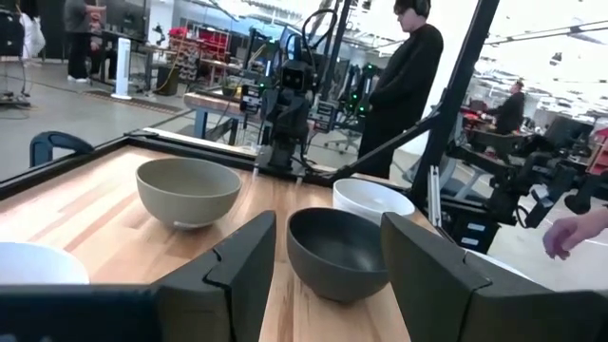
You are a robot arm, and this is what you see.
depth at the white bowl seen at (x=34, y=264) (cm): 25
required vertical TCP shift to the white bowl seen at (x=34, y=264), wrist frame (cm): 10 down
the white bowl seen at (x=34, y=264) left/right of gripper: left
